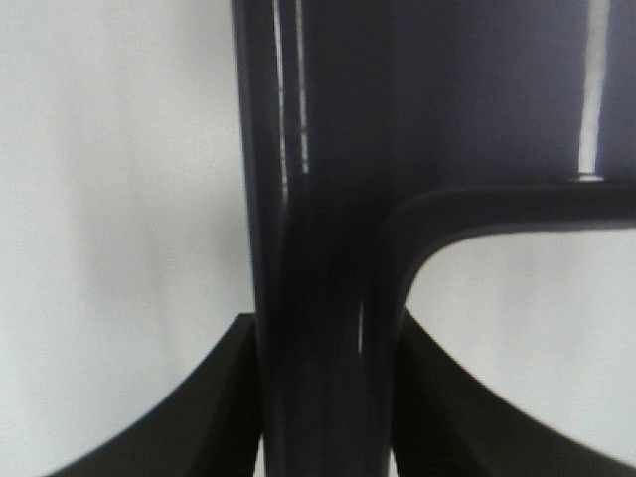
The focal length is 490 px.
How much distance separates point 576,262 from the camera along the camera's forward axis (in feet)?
0.595

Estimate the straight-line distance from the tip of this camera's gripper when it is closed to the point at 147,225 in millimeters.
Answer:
78

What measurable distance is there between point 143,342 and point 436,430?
129 millimetres

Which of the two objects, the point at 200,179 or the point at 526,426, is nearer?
the point at 526,426

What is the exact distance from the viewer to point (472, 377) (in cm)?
8.7

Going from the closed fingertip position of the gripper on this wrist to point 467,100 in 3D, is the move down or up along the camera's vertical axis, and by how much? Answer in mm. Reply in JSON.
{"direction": "up", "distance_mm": 61}

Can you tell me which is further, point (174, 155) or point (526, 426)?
point (174, 155)

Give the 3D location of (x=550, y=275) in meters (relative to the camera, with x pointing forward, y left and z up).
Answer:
(0.182, -0.086, -0.022)

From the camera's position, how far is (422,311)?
0.183 m

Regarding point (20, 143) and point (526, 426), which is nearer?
point (526, 426)

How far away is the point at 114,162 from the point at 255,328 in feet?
0.276

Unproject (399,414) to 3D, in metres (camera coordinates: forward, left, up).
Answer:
(0.104, -0.018, -0.042)

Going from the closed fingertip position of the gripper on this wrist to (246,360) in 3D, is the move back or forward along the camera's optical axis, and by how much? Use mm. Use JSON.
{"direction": "back", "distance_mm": 22}

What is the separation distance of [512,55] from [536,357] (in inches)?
4.82

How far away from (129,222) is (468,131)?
111mm

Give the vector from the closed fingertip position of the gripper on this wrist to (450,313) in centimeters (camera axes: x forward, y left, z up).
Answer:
(6.3, -5.0, -0.4)

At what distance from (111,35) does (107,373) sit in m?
0.116

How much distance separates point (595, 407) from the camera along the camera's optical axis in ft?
0.658

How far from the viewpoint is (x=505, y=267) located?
0.590 feet

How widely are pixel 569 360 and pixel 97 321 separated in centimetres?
17.8

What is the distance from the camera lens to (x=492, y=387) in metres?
0.195

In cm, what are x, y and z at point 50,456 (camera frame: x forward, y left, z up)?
(18.7, 10.1, -9.1)

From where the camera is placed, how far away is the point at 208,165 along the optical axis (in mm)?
162

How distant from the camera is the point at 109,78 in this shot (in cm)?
15.2

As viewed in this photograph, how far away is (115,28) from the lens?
148 millimetres
